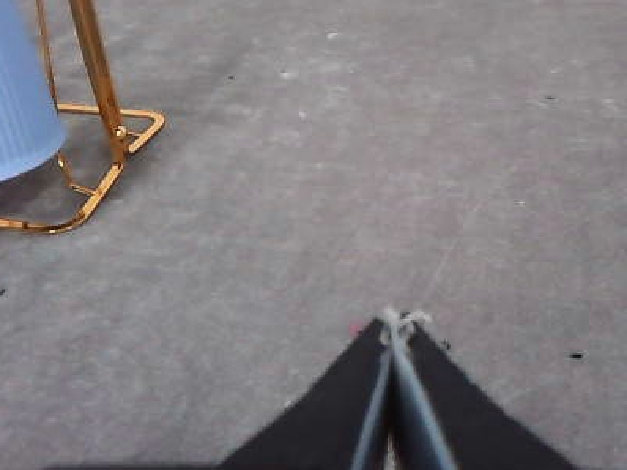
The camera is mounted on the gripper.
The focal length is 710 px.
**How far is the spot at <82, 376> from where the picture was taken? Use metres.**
0.289 metres

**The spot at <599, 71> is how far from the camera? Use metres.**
0.497 metres

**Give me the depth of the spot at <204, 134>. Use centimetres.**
44.3 centimetres

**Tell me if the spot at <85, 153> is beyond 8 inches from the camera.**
Yes

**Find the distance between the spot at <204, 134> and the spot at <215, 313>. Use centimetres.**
16.2 centimetres

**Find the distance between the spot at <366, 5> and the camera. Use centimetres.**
62.4 centimetres

